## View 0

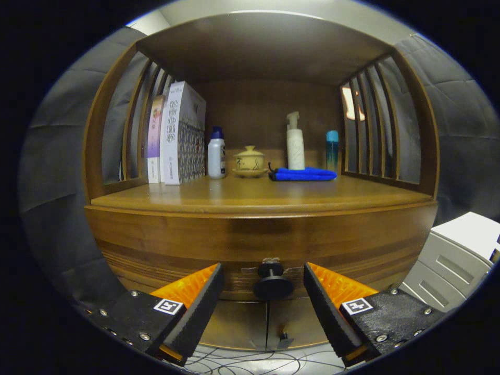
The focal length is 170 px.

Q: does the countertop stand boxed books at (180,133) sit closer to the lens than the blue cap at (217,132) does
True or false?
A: true
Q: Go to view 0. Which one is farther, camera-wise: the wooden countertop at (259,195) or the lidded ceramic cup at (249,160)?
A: lidded ceramic cup
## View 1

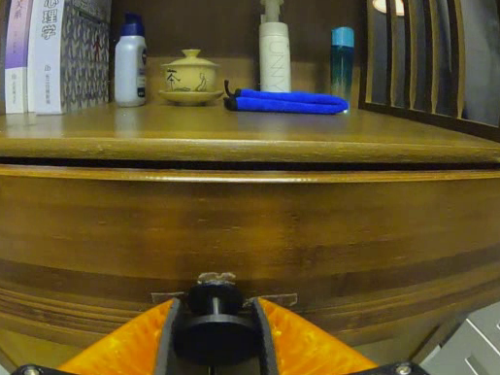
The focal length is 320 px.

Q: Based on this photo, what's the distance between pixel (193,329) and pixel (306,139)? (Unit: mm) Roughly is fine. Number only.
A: 134
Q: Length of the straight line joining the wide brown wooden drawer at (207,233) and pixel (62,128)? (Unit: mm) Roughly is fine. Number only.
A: 142
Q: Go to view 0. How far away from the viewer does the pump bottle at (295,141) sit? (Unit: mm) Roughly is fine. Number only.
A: 398
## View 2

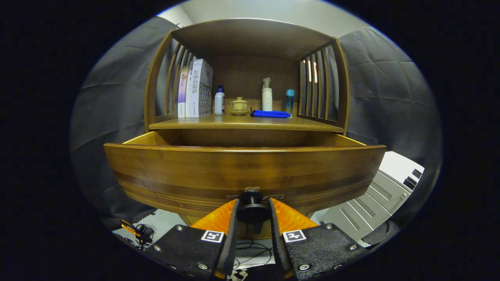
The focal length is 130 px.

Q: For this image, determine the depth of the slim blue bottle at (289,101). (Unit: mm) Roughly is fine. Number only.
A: 497
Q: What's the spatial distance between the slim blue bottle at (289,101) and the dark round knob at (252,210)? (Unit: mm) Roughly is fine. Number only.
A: 507
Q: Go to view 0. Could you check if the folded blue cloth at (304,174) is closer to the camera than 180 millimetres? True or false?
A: false
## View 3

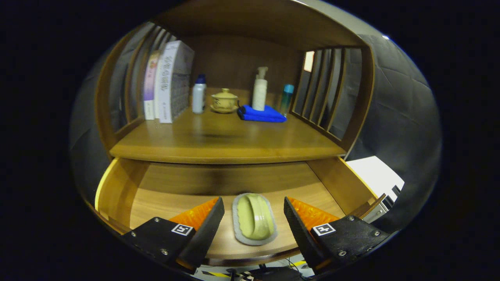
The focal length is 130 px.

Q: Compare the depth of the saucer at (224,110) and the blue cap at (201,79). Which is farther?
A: saucer
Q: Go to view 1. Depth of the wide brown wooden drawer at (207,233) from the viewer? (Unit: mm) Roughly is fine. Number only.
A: 142
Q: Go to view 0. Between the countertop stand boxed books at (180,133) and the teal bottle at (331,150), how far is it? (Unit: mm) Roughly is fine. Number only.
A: 355
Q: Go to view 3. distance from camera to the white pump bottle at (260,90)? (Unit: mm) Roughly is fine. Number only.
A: 378
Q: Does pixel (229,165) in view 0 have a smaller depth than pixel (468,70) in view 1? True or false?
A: false
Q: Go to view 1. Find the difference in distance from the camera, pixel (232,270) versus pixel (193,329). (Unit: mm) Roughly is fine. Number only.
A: 34
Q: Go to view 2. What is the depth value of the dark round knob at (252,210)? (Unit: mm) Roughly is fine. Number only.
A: 114
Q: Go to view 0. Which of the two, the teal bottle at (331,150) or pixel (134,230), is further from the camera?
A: teal bottle at (331,150)
